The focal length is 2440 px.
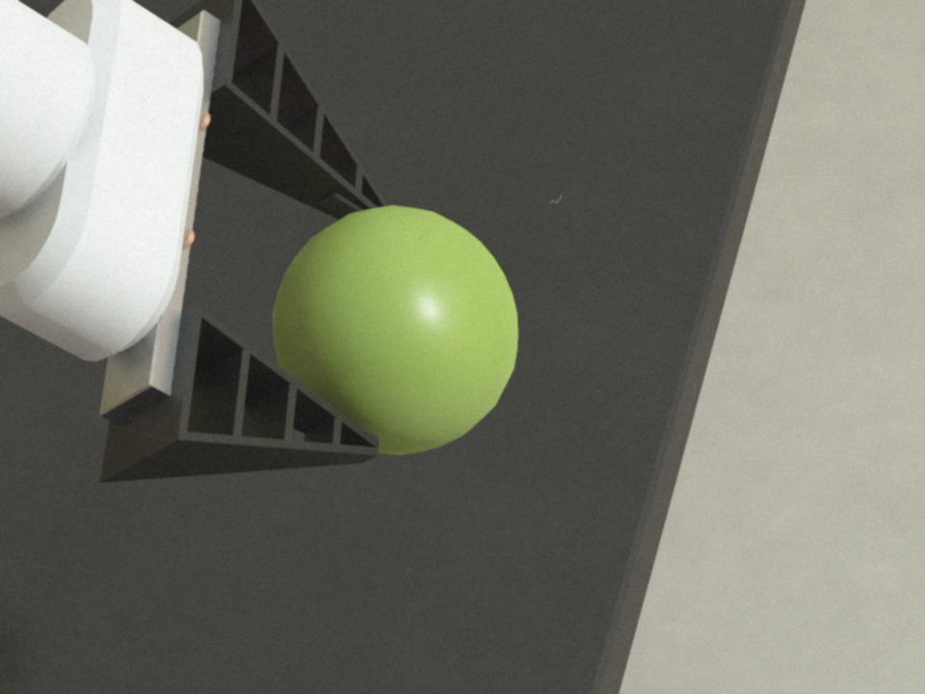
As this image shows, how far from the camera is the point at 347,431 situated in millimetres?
579

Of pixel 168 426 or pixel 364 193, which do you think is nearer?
pixel 168 426

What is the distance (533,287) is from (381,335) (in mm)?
297

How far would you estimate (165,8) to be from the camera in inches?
39.96

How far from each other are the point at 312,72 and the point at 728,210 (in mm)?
188

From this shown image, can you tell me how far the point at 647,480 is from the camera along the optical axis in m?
0.794

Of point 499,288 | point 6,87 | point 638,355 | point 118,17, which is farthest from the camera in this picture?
point 638,355

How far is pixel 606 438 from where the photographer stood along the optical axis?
809 mm

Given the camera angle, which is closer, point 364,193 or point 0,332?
point 364,193

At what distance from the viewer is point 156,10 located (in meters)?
1.015

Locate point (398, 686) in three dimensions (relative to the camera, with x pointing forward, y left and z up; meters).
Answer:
(0.743, 0.020, -0.103)

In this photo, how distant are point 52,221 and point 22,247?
10mm

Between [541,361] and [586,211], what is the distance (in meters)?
0.079

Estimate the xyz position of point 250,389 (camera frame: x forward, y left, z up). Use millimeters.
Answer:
(566, 49, -10)

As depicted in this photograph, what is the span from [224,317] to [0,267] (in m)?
0.342

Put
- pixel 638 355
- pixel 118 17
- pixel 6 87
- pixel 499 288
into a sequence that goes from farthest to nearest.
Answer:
pixel 638 355
pixel 499 288
pixel 118 17
pixel 6 87

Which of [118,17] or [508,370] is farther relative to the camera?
[508,370]

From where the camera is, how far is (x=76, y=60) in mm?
531

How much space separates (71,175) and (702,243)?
1.266ft

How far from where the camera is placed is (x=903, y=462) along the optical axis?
1664 millimetres

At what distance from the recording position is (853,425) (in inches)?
66.70

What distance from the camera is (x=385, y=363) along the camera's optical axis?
1.883 feet

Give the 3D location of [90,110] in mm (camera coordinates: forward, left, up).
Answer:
(532, 81, 51)
